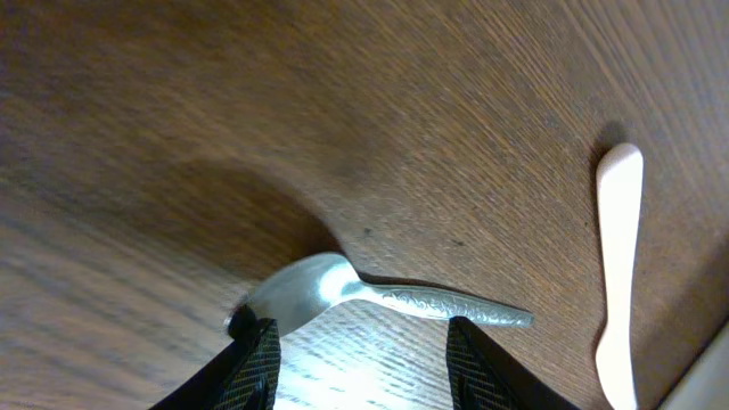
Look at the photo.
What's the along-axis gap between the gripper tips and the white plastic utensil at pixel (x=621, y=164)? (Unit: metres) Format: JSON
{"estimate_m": 0.065}
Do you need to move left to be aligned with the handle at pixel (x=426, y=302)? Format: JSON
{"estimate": false}
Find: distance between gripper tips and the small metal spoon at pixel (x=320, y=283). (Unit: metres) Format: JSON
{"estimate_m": 0.024}
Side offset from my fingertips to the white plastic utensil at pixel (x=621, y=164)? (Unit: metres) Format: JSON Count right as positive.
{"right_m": 0.100}
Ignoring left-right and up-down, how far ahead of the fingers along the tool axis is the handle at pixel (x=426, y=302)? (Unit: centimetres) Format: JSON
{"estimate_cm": 3.3}
